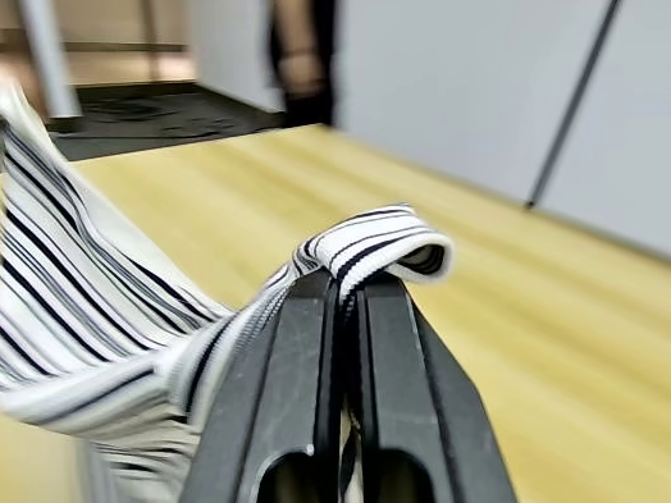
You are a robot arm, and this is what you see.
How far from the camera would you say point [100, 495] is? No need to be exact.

around 27cm

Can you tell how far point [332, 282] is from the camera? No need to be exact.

around 8cm

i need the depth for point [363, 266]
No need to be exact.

around 9cm

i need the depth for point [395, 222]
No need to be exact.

around 10cm

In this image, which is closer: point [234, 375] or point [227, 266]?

point [234, 375]

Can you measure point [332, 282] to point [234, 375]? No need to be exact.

around 3cm

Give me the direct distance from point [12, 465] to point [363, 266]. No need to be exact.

around 34cm

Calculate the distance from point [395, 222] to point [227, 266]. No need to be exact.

around 44cm

